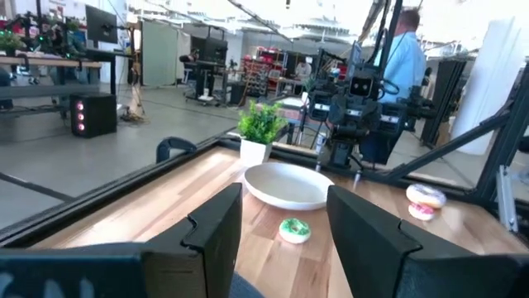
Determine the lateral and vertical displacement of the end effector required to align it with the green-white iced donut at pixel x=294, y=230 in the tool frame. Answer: Move the gripper 0.034 meters right and 0.206 meters down.
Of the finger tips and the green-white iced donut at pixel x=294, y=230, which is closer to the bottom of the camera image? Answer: The green-white iced donut at pixel x=294, y=230 is closer to the bottom edge than the finger tips.
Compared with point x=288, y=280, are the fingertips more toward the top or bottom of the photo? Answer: The fingertips are nearer the top of the photo than point x=288, y=280.
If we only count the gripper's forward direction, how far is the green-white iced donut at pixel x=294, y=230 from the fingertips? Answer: About 0.260 meters.
